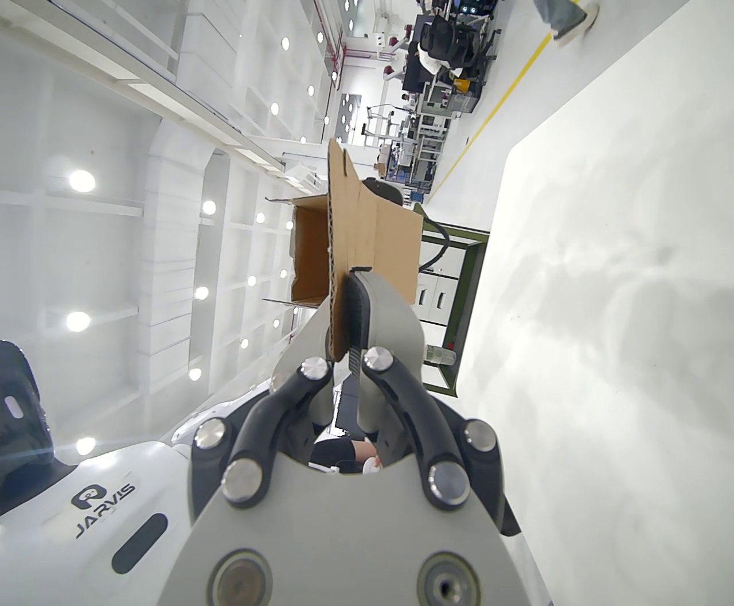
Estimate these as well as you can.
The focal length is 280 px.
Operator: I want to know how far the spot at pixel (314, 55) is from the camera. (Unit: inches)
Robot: Approximately 216.8 inches.
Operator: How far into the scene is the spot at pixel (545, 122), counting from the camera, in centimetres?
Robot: Approximately 45.9 centimetres.
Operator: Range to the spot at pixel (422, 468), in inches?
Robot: Approximately 2.3 inches.
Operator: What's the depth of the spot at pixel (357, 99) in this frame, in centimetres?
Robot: Approximately 577.3 centimetres.
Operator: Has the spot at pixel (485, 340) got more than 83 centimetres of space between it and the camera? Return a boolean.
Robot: False
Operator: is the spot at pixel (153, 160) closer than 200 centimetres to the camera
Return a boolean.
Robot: False
